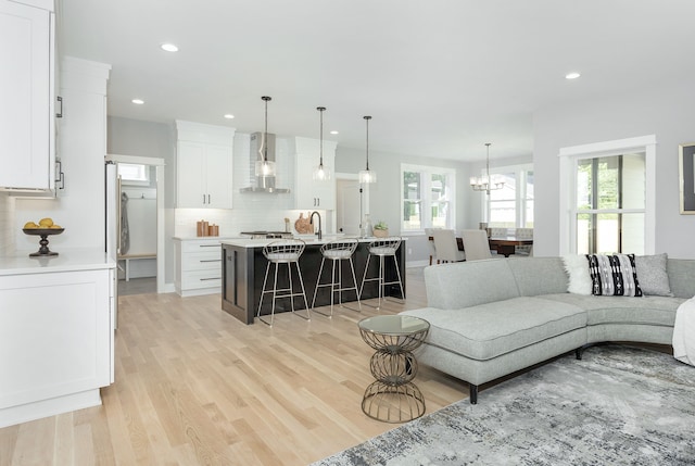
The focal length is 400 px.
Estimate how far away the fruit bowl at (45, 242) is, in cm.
303.9
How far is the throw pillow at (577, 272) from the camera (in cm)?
383.0
